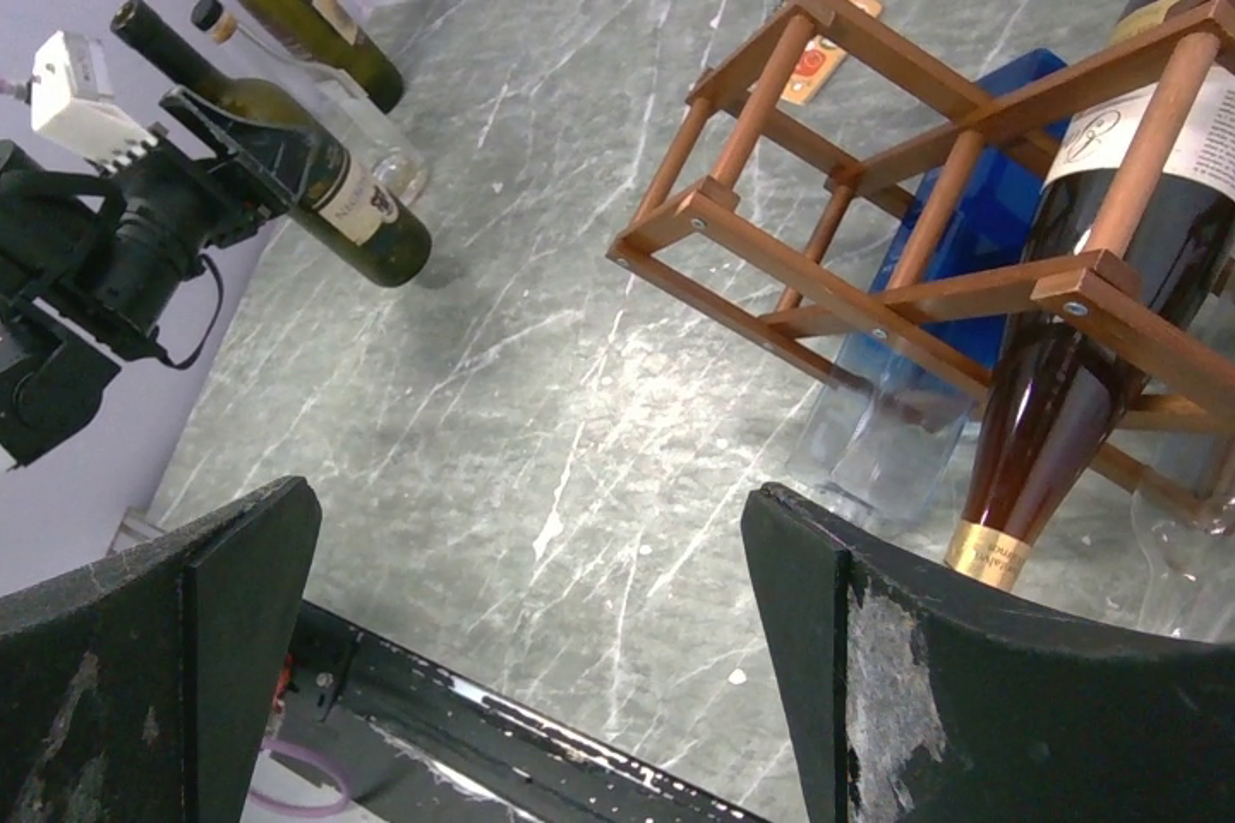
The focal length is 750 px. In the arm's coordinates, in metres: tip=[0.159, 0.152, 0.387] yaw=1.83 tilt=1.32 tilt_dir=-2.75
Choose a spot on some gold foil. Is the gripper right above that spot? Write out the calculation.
Gold foil: pixel (992, 552)
Where the gripper would land: (832, 658)
Error right in the image ≈ 0.091 m
Error up in the image ≈ 0.029 m
Image right, in the arm's axes = (cos(yaw), sin(yaw)) = (cos(1.83), sin(1.83)) = (-0.256, 0.967)
Image up, in the arm's axes = (-sin(yaw), cos(yaw)) = (-0.967, -0.256)
Move = error right × image right + error up × image up = 0.091 × (-0.256, 0.967) + 0.029 × (-0.967, -0.256) = (-0.051, 0.081) m
Target = tip + move = (0.159, 0.152) + (-0.051, 0.081) = (0.108, 0.233) m
Distance to move = √((-0.051)² + 0.081²) = 0.096 m
Lined up (within 0.02 m)? 0.096 ≥ 0.02, so no
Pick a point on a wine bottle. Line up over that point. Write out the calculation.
Wine bottle: pixel (1078, 369)
Where the gripper would land: (832, 658)
Error right in the image ≈ 0.139 m
Error up in the image ≈ 0.100 m
Image right, in the arm's axes = (cos(yaw), sin(yaw)) = (cos(1.83), sin(1.83)) = (-0.256, 0.967)
Image up, in the arm's axes = (-sin(yaw), cos(yaw)) = (-0.967, -0.256)
Move = error right × image right + error up × image up = 0.139 × (-0.256, 0.967) + 0.100 × (-0.967, -0.256) = (-0.132, 0.109) m
Target = tip + move = (0.159, 0.152) + (-0.132, 0.109) = (0.027, 0.261) m
Distance to move = √((-0.132)² + 0.109²) = 0.171 m
Already lined up (within 0.02 m)? 0.171 ≥ 0.02, so no
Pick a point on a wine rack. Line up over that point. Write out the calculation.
Wine rack: pixel (913, 163)
Where the gripper would land: (832, 658)
Error right in the image ≈ 0.098 m
Error up in the image ≈ 0.247 m
Image right, in the arm's axes = (cos(yaw), sin(yaw)) = (cos(1.83), sin(1.83)) = (-0.256, 0.967)
Image up, in the arm's axes = (-sin(yaw), cos(yaw)) = (-0.967, -0.256)
Move = error right × image right + error up × image up = 0.098 × (-0.256, 0.967) + 0.247 × (-0.967, -0.256) = (-0.264, 0.032) m
Target = tip + move = (0.159, 0.152) + (-0.264, 0.032) = (-0.105, 0.184) m
Distance to move = √((-0.264)² + 0.032²) = 0.266 m
Already lined up (within 0.02 m)? 0.266 ≥ 0.02, so no
